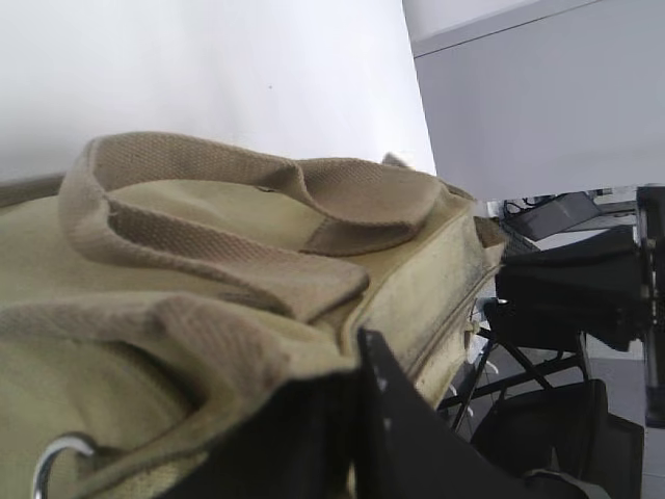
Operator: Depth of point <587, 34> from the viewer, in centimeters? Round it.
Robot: about 118 centimeters
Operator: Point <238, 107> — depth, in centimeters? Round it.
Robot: about 40 centimeters
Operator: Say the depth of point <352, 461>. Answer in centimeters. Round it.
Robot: about 9 centimeters
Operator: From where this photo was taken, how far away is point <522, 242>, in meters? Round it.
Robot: about 1.67 meters
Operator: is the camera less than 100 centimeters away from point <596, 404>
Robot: no
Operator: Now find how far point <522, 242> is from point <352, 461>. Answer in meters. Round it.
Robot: about 1.70 meters
